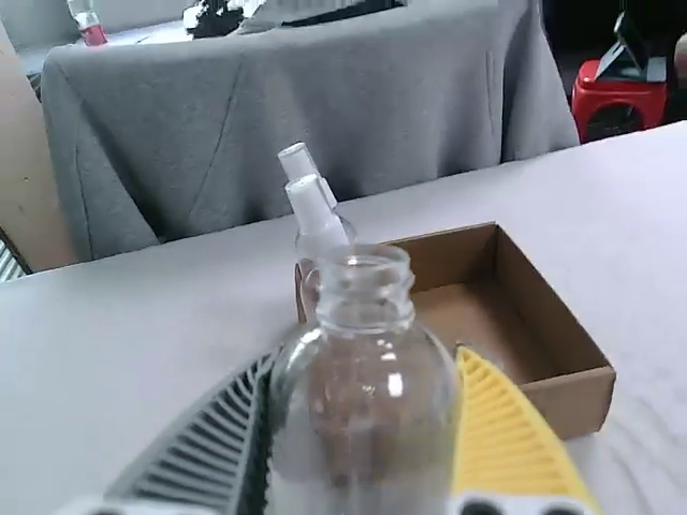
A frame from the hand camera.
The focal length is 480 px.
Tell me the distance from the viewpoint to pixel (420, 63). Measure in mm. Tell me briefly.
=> The range from the camera to pixel (420, 63) is 451 mm.
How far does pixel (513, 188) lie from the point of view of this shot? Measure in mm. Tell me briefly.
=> The range from the camera to pixel (513, 188) is 491 mm.
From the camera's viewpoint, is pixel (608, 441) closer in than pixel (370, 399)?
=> no
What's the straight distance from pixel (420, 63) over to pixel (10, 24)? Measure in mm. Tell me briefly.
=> Pixel (10, 24) lies at a distance from pixel (420, 63) of about 1556 mm.
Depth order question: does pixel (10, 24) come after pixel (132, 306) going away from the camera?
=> yes
